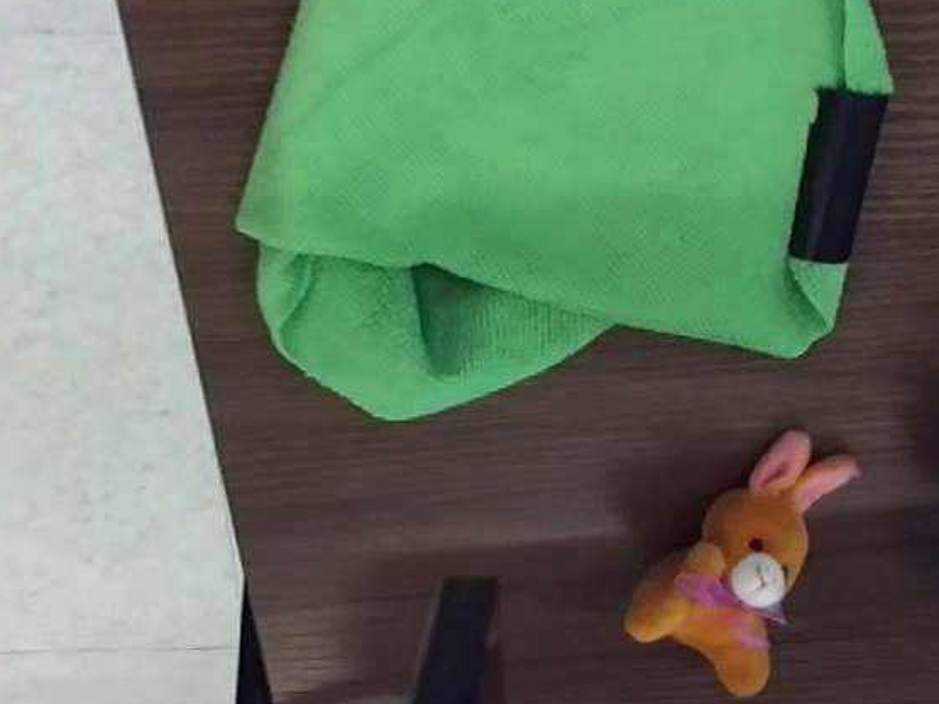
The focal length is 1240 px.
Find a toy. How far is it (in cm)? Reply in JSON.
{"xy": [711, 593], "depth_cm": 39.1}
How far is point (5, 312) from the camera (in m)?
1.10
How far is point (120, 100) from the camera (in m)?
1.02
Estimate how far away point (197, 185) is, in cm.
36.2
